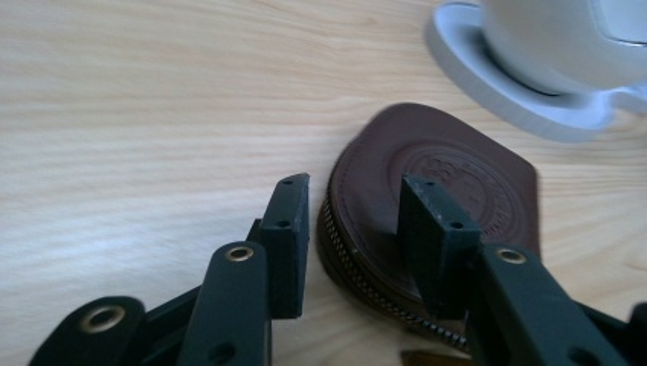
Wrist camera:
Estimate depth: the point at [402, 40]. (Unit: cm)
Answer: 26.0
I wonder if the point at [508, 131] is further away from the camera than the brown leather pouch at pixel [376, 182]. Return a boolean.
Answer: True
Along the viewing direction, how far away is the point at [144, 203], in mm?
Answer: 121
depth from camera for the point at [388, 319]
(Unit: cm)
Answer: 12.5
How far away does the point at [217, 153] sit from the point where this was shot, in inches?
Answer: 5.7
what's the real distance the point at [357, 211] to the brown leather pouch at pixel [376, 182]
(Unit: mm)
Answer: 14
